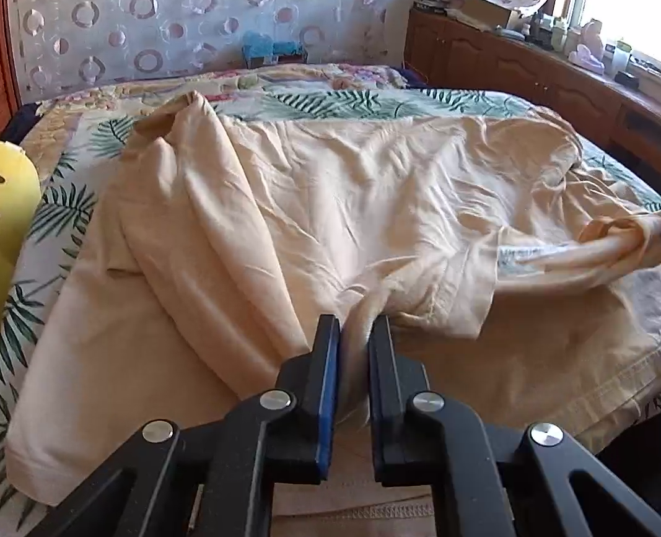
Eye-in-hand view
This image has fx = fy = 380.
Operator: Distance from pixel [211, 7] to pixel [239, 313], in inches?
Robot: 79.7 in
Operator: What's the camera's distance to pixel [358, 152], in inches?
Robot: 12.3 in
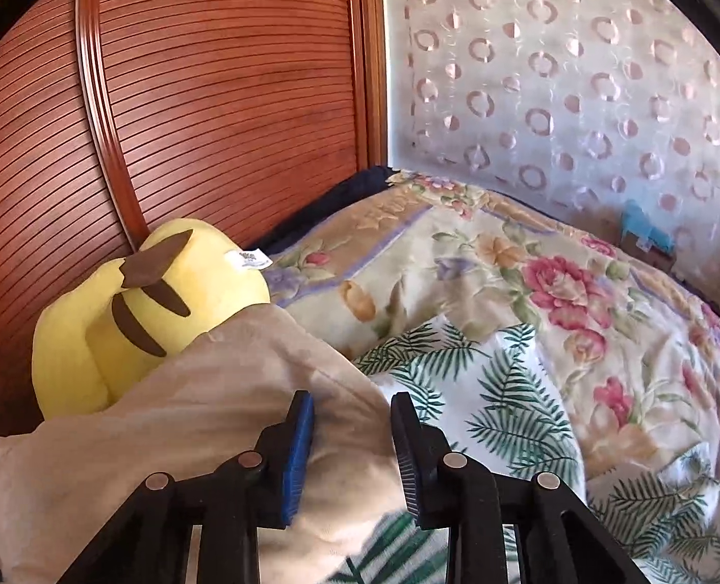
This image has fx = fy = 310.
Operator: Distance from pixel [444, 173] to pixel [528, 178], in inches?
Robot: 18.3 in
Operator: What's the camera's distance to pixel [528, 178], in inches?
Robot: 50.9 in
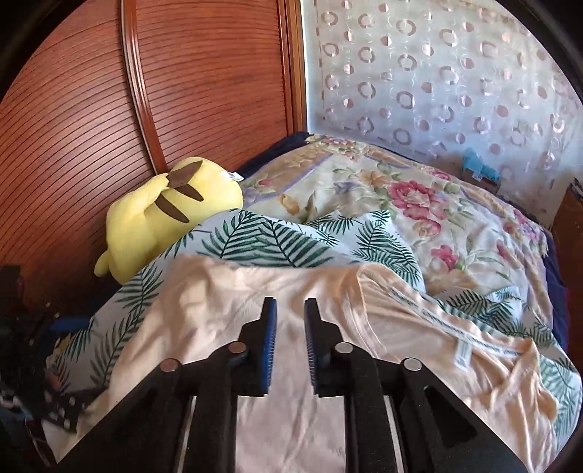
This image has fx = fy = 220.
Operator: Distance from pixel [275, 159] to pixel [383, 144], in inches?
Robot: 44.6 in
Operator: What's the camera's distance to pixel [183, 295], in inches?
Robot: 8.0 in
